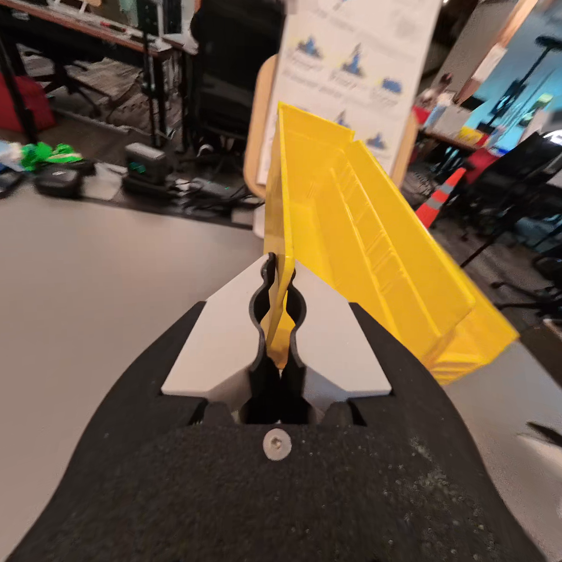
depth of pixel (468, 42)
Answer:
about 4.711 m
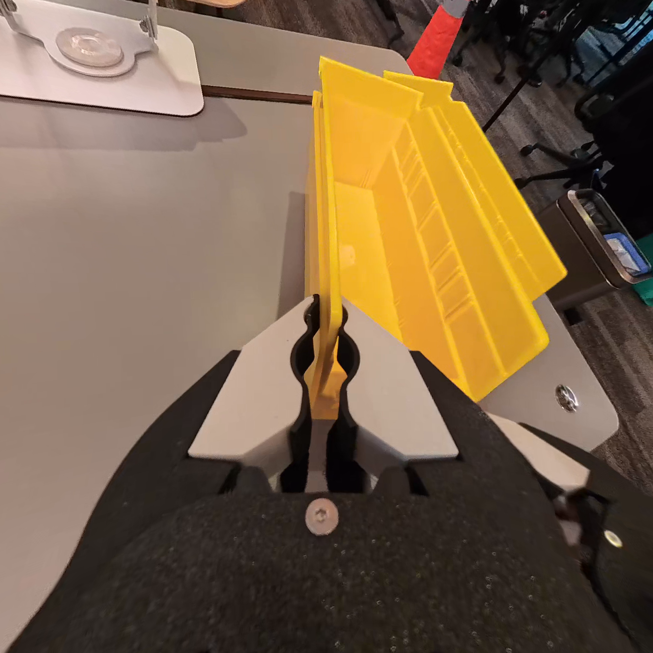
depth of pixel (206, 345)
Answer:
about 0.250 m
